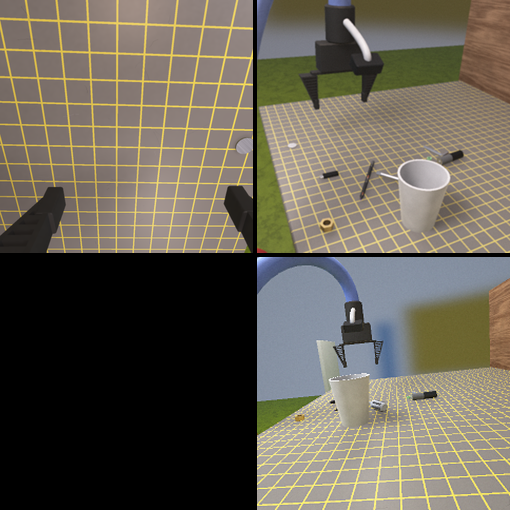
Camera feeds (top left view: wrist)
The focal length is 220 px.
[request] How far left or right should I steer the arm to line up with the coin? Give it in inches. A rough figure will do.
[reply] 4 right
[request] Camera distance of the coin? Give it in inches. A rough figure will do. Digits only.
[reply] 9
